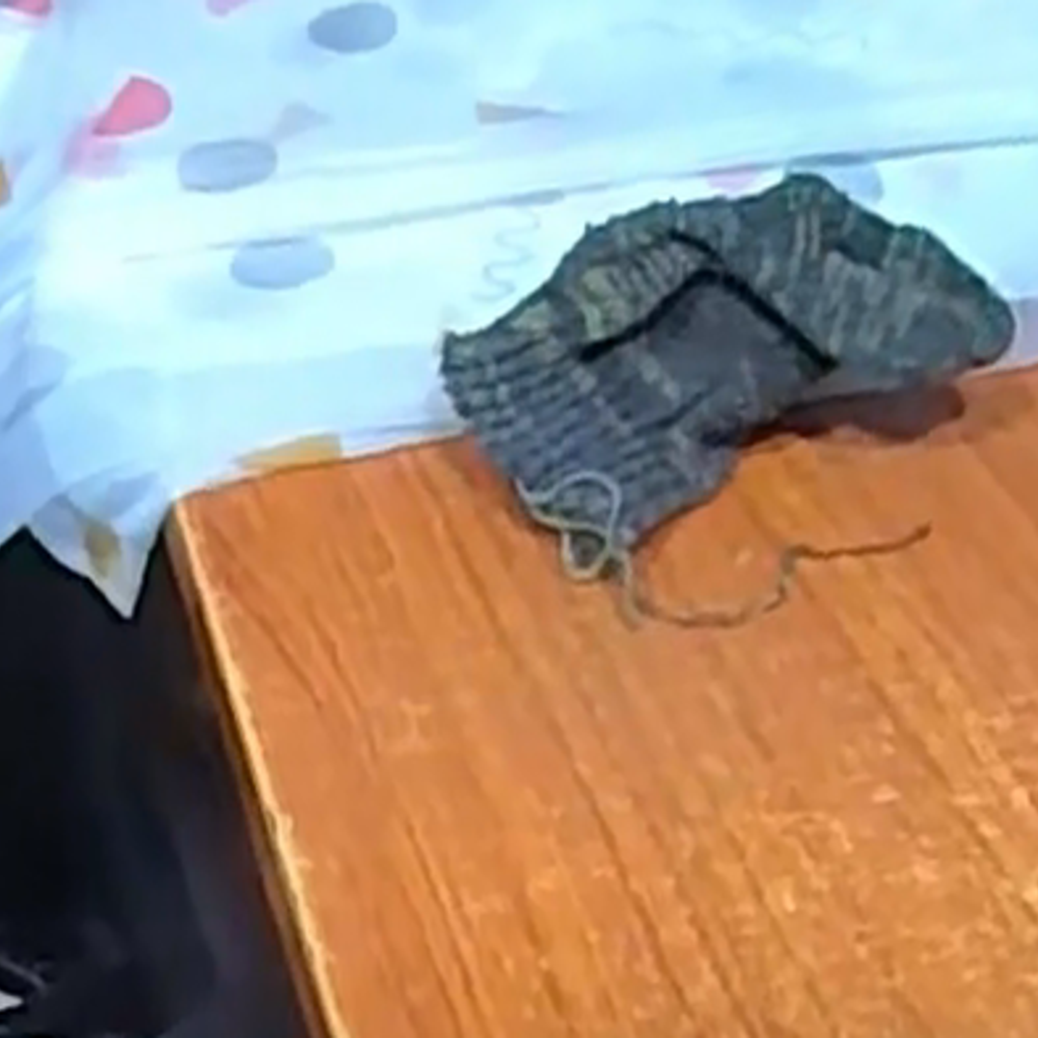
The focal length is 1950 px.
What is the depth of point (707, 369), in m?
0.504
